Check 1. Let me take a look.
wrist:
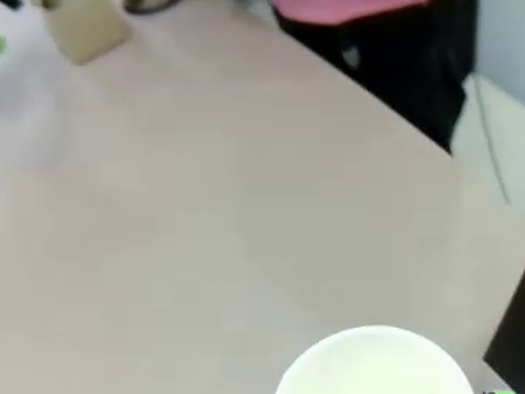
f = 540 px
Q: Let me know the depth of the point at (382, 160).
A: Its depth is about 53.2 cm.
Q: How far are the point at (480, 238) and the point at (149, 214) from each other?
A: Looks like 31.1 cm.
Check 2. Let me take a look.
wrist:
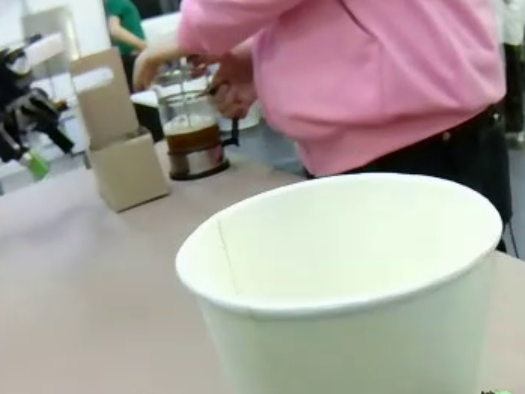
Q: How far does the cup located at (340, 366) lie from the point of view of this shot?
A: Close to 11.2 cm.
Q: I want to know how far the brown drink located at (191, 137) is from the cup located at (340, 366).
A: About 75.1 cm.
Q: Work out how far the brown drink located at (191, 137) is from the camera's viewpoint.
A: Roughly 84.1 cm from the viewpoint.
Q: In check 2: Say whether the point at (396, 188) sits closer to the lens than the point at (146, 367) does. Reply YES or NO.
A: YES.
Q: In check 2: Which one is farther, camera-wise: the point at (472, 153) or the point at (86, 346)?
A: My answer is the point at (472, 153).
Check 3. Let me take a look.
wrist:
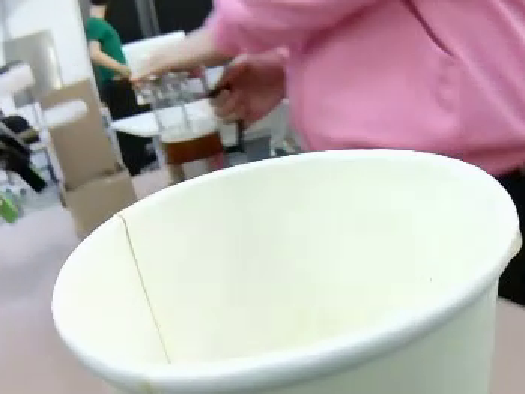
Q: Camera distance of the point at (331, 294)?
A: Approximately 13.4 cm.
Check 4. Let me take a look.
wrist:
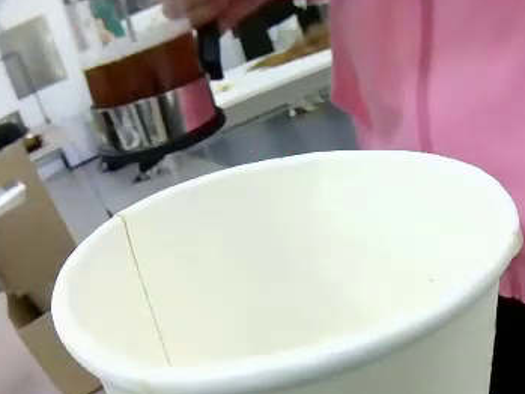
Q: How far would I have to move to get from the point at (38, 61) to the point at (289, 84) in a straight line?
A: Estimated: 471.4 cm.
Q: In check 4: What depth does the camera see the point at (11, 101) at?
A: About 534.7 cm.
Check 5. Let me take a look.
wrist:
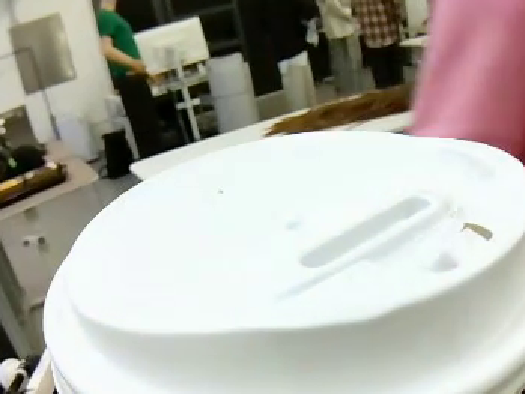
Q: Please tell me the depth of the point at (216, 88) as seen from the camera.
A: The camera is 479.7 cm from the point at (216, 88).
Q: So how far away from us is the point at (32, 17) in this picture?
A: Its depth is about 533.4 cm.
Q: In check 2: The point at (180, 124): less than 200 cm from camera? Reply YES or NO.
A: YES.
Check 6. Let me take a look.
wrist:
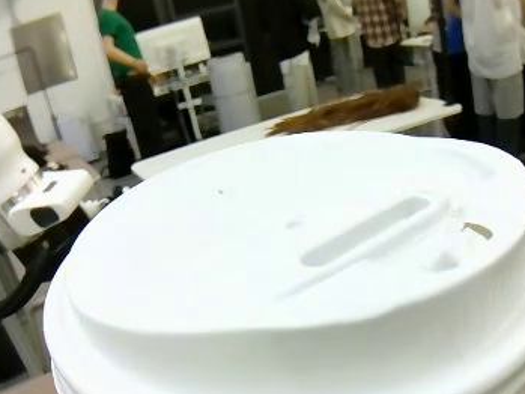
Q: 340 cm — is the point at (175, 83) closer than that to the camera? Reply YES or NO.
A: NO.
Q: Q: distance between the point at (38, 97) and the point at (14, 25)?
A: I'd say 84.6 cm.
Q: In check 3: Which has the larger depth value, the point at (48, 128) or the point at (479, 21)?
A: The point at (48, 128) is more distant.
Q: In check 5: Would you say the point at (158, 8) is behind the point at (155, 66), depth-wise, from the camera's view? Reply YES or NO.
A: YES.
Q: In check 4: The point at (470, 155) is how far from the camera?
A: Close to 29.9 cm.
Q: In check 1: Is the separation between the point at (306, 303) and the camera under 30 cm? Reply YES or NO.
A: NO.
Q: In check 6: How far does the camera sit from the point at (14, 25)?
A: 525.6 cm, roughly.
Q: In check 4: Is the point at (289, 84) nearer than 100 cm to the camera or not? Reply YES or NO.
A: NO.
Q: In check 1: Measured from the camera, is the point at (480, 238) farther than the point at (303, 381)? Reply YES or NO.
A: YES.
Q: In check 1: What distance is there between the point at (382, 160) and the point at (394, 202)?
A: 5.4 cm
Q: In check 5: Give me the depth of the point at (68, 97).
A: Maybe 571.2 cm.
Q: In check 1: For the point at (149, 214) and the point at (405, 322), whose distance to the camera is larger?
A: That would be the point at (149, 214).
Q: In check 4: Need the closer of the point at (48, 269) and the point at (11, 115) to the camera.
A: It's the point at (48, 269).
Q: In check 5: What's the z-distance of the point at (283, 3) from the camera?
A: Estimated at 425.7 cm.
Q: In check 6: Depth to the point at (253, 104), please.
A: About 486.6 cm.
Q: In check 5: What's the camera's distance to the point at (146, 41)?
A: 459.7 cm, roughly.
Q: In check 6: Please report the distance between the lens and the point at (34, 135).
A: Maybe 530.4 cm.
